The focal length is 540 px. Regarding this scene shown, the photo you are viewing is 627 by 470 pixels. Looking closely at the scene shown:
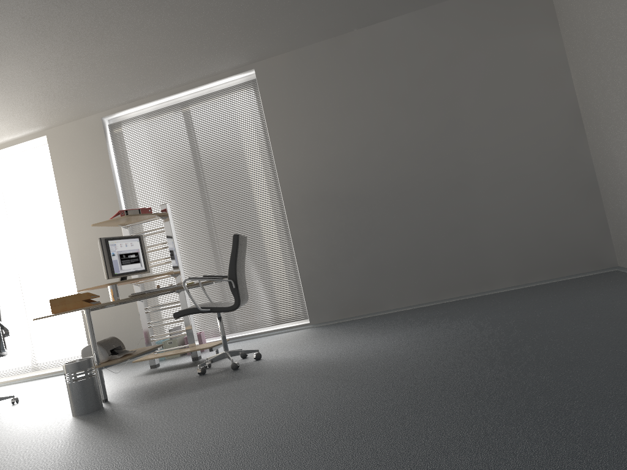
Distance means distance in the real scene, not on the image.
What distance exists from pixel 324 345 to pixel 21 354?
468 centimetres

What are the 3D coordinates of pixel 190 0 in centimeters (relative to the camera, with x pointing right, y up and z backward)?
(-100, 191, -442)

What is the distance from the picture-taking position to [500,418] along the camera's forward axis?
1971 millimetres

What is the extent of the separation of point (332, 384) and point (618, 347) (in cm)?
146

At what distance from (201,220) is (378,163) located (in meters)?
2.14

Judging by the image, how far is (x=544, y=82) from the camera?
530 cm

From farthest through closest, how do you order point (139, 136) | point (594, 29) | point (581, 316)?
point (139, 136) → point (594, 29) → point (581, 316)

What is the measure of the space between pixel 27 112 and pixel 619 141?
19.4 ft

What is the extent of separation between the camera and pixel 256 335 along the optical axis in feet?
19.8

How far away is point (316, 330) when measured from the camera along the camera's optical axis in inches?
220

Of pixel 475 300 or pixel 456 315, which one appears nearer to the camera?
pixel 456 315

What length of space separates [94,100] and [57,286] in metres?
2.36

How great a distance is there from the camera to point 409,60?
18.4ft

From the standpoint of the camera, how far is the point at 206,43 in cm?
528

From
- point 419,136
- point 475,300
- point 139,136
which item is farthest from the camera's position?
point 139,136

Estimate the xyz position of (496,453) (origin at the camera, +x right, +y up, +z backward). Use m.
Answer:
(0.57, -0.68, -1.68)

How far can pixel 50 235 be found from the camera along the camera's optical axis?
22.2 ft

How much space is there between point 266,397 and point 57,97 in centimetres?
436

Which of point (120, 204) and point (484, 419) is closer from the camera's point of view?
point (484, 419)

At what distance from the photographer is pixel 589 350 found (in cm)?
259

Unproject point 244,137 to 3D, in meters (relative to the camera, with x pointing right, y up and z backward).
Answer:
(-0.78, 1.10, -6.14)

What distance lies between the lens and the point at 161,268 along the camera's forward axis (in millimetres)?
6413

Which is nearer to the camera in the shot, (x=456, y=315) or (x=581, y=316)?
(x=581, y=316)
